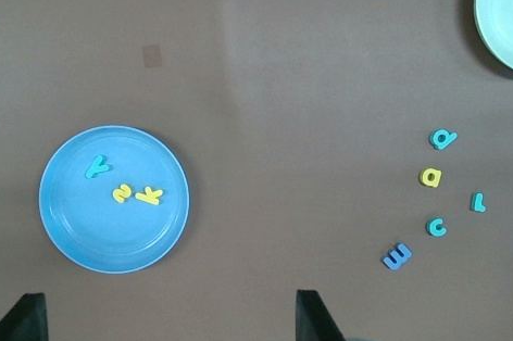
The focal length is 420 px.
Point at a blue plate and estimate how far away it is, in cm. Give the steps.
Location: (113, 232)
Endpoints: (39, 199), (188, 199)
Apparent size = 188 − 39 = 149 px
Physical size ≈ 19.7 cm
Distance from the camera = focal length × physical size ÷ apparent size = 420 × 19.7 ÷ 149 = 55.5 cm
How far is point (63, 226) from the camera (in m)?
0.571
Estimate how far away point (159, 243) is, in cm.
57.2
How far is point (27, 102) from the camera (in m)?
0.568
